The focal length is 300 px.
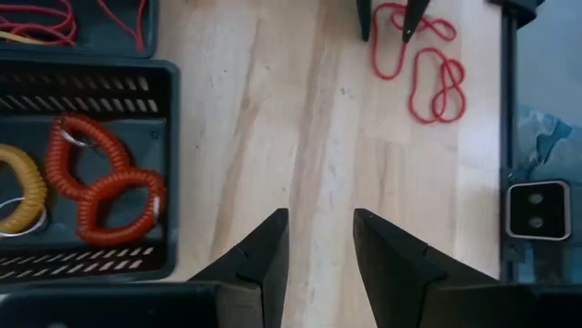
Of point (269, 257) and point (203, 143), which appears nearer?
point (269, 257)

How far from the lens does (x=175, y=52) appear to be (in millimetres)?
216

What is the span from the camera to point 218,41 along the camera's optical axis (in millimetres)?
225

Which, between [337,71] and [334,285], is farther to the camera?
[337,71]

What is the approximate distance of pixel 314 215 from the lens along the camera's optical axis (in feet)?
0.71

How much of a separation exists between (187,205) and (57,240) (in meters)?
0.08

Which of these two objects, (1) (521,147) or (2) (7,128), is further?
(1) (521,147)

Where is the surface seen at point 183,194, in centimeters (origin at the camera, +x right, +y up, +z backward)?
(-7.5, -1.9, -20.0)

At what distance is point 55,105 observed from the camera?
0.587 feet

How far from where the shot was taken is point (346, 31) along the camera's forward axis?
25.0 cm

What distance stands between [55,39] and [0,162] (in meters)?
0.09

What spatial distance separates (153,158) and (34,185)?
0.07m

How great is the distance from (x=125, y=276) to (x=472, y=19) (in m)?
0.35

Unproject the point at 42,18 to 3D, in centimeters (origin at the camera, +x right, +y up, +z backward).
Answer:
(-17.1, 10.1, -19.8)

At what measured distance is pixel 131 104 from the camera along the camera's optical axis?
0.19 meters

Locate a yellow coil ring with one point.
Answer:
(18, 186)

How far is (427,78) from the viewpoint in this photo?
0.851ft

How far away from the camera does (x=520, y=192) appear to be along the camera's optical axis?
234mm
